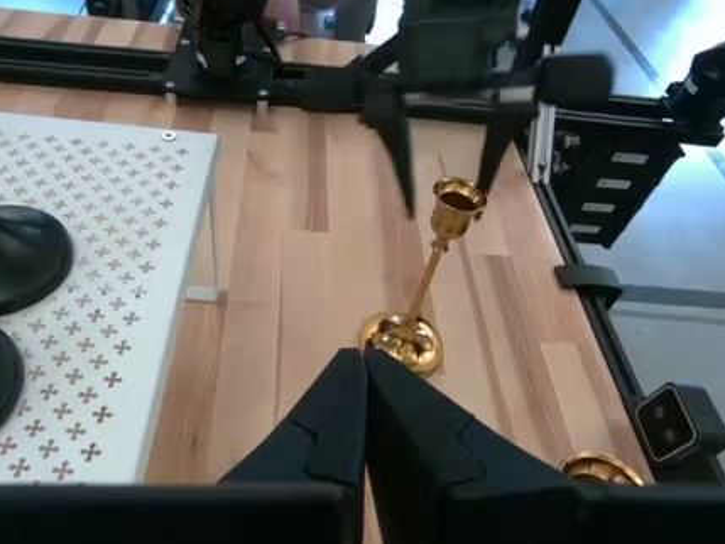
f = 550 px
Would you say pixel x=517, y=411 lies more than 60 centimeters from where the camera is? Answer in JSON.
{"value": false}

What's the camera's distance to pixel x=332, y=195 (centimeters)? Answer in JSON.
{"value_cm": 61.5}

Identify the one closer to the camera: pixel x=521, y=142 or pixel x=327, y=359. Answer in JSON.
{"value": "pixel x=327, y=359"}

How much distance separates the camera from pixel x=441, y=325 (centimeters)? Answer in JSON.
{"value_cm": 51.1}

